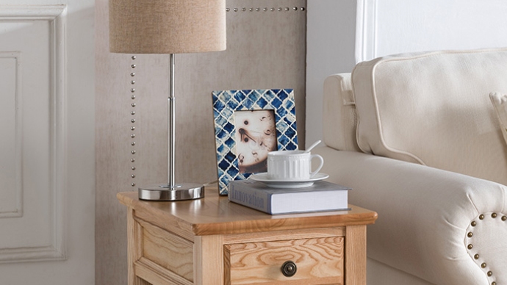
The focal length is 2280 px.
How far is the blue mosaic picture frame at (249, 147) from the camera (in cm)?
469.5
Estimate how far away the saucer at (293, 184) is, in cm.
453.8
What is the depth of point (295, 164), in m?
4.54
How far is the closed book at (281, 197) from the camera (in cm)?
449.6
